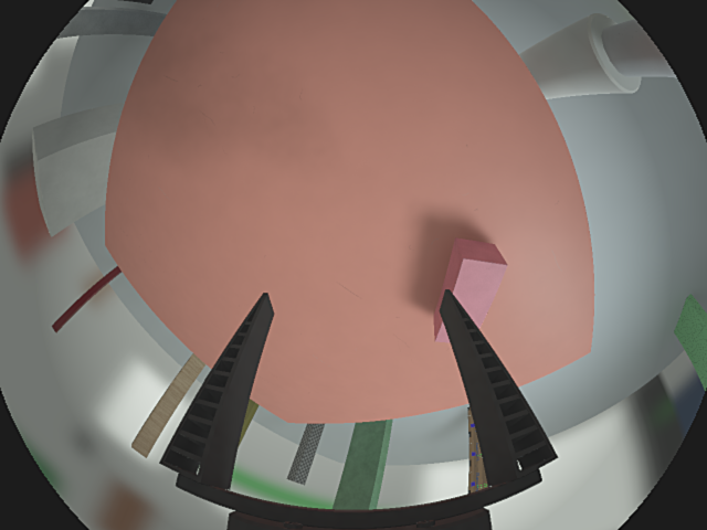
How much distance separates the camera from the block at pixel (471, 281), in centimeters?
Roughly 18.9 cm.
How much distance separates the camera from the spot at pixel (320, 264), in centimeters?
Roughly 26.6 cm.
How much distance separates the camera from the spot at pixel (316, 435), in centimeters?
Roughly 205.4 cm.
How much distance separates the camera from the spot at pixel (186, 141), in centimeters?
Roughly 21.3 cm.
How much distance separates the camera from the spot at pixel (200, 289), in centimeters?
Roughly 35.7 cm.
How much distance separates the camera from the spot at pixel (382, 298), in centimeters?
Roughly 27.3 cm.
